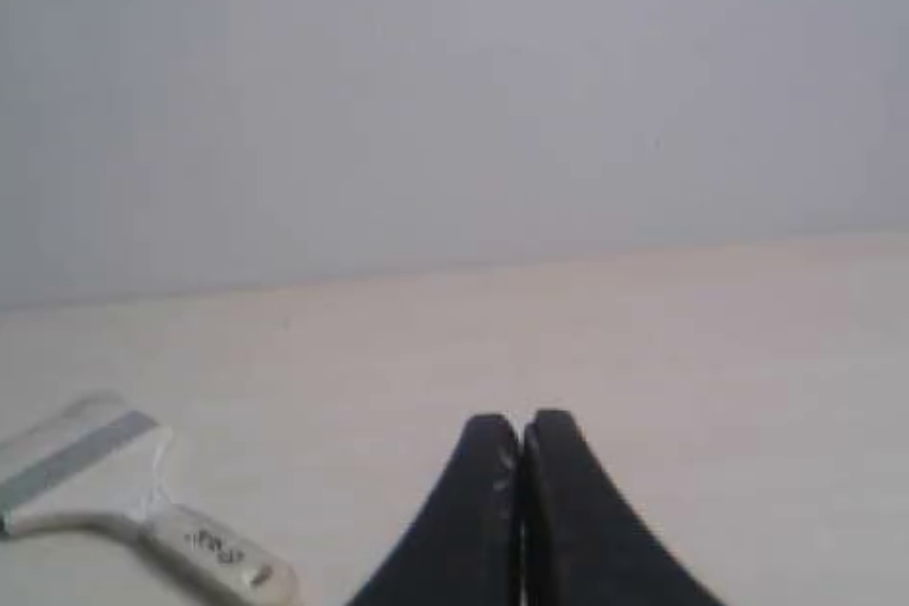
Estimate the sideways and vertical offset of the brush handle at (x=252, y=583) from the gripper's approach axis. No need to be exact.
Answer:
Left: 4 in, down: 9 in
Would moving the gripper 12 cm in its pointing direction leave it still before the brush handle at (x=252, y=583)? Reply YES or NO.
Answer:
YES
